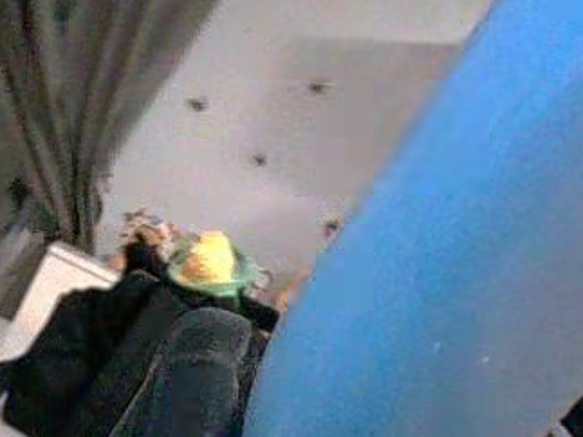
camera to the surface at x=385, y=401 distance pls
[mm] About 57 millimeters from the camera.
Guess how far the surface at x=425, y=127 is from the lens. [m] The surface at x=425, y=127 sits about 0.061 meters away.
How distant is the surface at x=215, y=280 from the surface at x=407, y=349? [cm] Around 78.2 centimeters.
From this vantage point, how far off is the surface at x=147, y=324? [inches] It's roughly 31.3 inches from the lens.
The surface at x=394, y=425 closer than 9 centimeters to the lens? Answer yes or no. Yes.
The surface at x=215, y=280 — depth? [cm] 83.1 centimeters or so.
